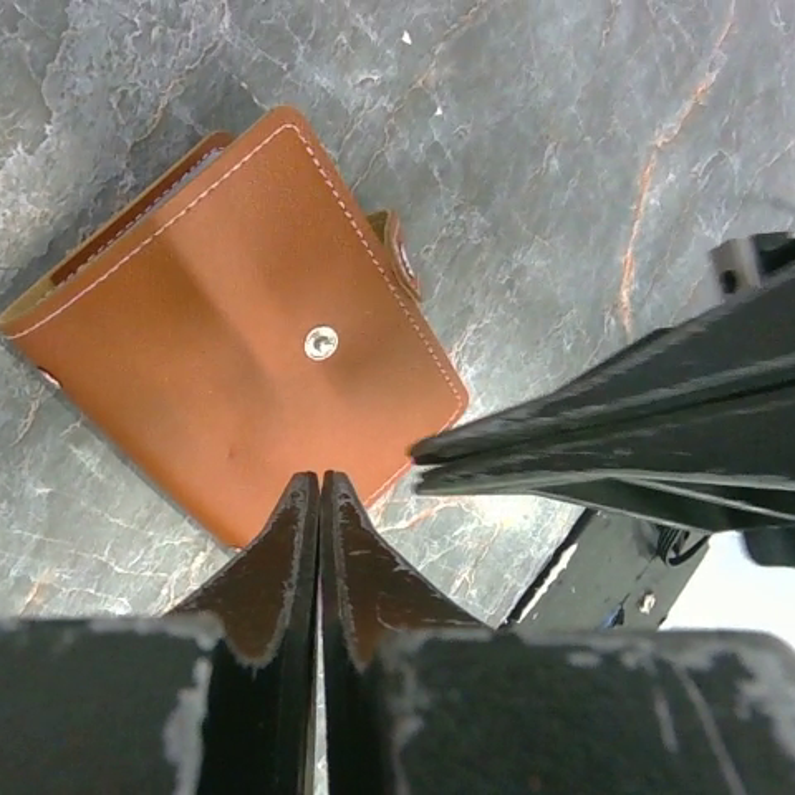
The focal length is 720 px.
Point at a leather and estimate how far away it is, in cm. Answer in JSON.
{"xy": [242, 257], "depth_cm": 15.7}
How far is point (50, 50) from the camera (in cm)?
15.2
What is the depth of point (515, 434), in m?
0.142
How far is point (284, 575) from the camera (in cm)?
9.1
